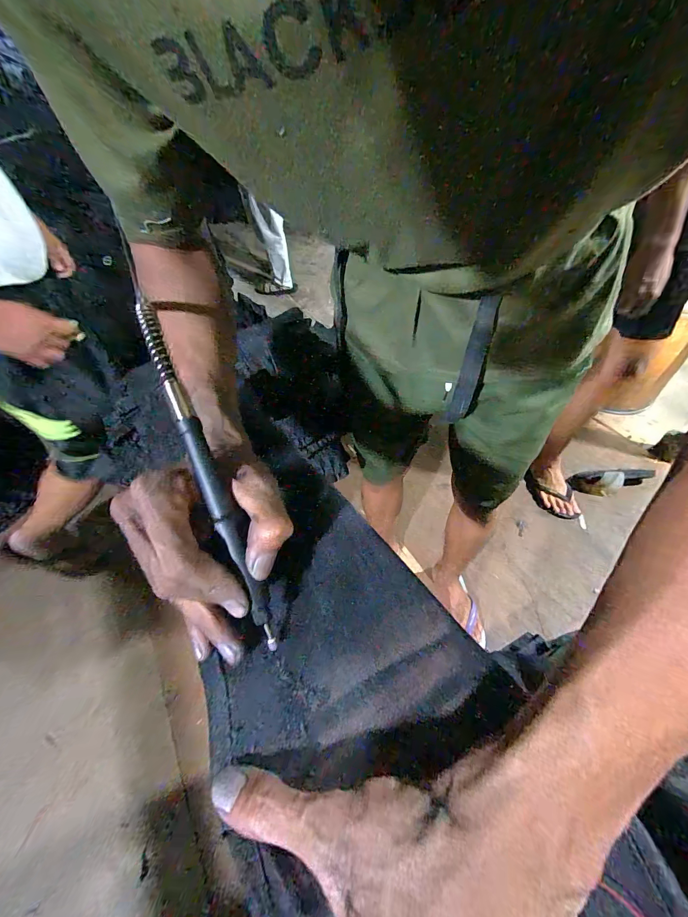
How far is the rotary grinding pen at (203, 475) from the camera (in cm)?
21.8
